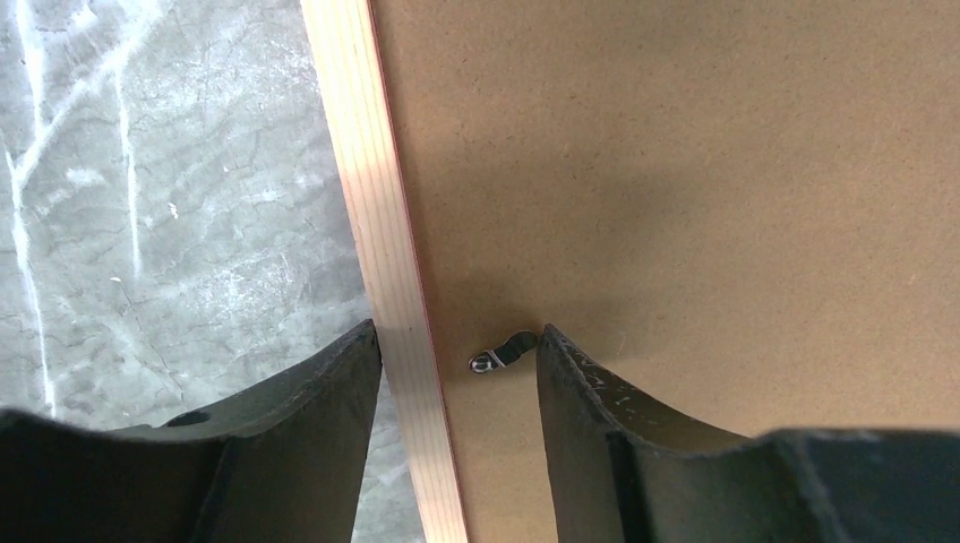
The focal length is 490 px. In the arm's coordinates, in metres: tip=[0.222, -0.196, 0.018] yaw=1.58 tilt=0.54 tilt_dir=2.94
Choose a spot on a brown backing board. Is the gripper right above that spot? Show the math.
Brown backing board: at (682, 158)
Going straight down, the gripper lands at: (458, 327)
Offset right in the picture ≈ 0.061 m
Offset up in the picture ≈ 0.052 m
Picture right, in the arm's axes = (cos(yaw), sin(yaw)) = (cos(1.58), sin(1.58)) = (-0.009, 1.000)
Picture up, in the arm's axes = (-sin(yaw), cos(yaw)) = (-1.000, -0.009)
Move = offset right × picture right + offset up × picture up = 0.061 × (-0.009, 1.000) + 0.052 × (-1.000, -0.009) = (-0.053, 0.061) m
Target = tip + move = (0.222, -0.196) + (-0.053, 0.061) = (0.169, -0.135) m
Length of the move = √((-0.053)² + 0.061²) = 0.081 m
Lined up (within 0.02 m)? 0.081 ≥ 0.02, so no
